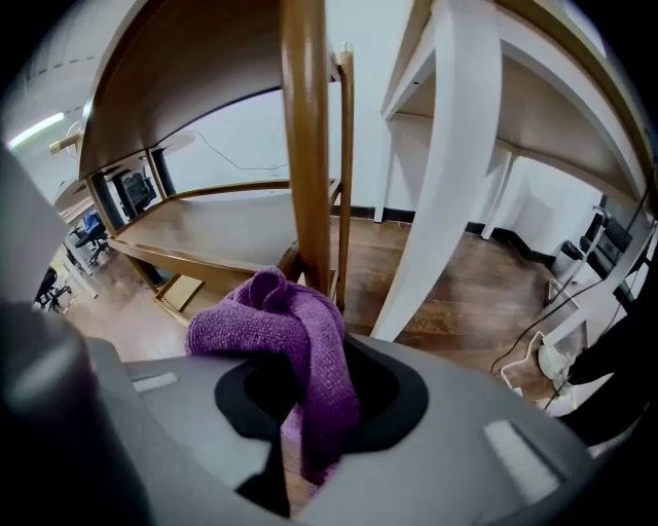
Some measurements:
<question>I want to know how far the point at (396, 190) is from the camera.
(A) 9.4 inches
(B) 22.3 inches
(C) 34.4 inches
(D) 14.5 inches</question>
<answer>(C)</answer>
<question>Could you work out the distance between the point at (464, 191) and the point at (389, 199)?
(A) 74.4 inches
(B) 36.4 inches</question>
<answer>(B)</answer>
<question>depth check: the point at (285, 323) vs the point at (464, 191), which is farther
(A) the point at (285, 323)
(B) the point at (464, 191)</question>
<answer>(B)</answer>
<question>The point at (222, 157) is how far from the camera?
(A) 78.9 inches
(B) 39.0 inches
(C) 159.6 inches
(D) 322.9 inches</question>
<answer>(B)</answer>
